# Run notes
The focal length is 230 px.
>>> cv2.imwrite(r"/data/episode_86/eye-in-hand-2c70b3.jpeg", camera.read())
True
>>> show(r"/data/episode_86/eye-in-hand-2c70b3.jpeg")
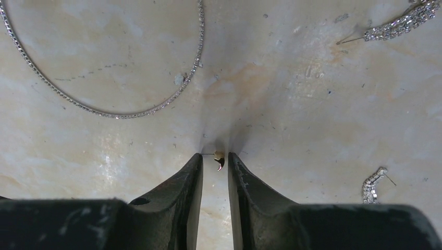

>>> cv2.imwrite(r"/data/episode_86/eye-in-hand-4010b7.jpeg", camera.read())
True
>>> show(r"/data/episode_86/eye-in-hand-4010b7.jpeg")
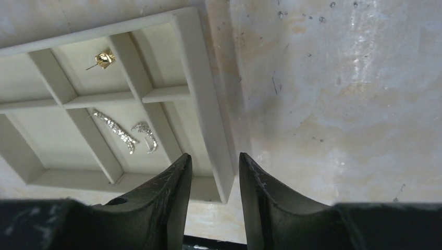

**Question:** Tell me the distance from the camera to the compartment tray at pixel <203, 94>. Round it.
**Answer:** About 5 in

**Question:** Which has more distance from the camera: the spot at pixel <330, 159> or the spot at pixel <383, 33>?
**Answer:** The spot at pixel <330, 159>

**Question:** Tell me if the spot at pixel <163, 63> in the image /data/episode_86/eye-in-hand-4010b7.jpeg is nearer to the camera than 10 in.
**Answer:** Yes

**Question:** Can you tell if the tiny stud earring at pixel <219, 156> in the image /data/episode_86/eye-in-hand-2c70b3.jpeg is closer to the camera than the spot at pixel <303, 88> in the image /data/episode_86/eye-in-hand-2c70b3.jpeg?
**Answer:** No

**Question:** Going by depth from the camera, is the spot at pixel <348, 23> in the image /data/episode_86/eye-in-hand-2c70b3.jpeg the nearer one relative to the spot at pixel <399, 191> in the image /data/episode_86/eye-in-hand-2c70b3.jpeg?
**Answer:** Yes

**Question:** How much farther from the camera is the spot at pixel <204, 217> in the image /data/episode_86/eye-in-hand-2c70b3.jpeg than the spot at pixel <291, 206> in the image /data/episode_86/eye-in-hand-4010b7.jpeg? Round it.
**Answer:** 5 in

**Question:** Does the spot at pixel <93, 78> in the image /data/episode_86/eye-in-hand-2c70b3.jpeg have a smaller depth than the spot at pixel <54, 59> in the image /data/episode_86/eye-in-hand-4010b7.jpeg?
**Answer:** Yes

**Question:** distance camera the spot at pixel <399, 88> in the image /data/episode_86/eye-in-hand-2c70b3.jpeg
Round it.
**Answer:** About 5 in

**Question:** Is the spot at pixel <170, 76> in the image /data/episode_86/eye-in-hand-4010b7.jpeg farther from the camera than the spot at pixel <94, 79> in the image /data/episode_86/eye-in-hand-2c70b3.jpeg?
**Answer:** Yes

